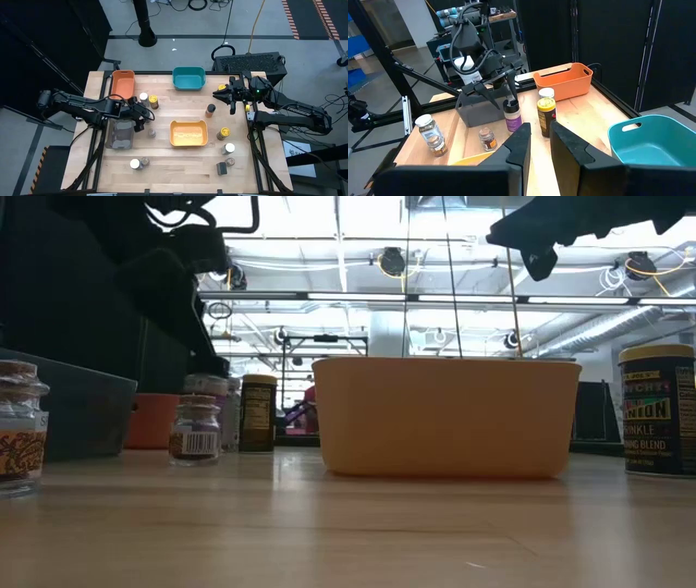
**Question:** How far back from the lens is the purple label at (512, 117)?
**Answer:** 1.6ft

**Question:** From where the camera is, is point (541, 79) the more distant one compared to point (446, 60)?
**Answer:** no

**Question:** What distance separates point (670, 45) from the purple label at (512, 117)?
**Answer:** 5.0ft

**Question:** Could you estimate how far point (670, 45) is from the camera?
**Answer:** 4.4ft

